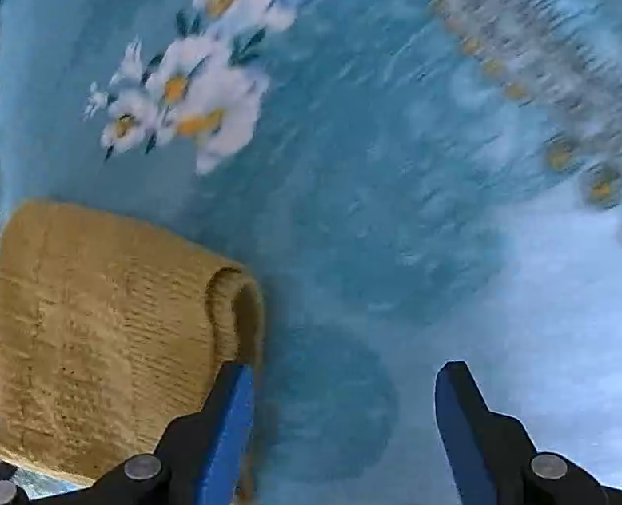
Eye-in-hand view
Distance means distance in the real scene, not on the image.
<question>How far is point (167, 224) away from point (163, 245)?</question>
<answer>Approximately 4.4 cm</answer>
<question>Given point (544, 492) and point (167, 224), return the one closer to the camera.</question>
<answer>Point (544, 492)</answer>
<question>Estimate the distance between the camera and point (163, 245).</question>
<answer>Approximately 29.7 cm</answer>
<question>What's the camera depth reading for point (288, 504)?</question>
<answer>Approximately 30.6 cm</answer>
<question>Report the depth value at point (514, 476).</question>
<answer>Approximately 7.4 cm</answer>
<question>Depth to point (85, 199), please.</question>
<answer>Approximately 38.9 cm</answer>
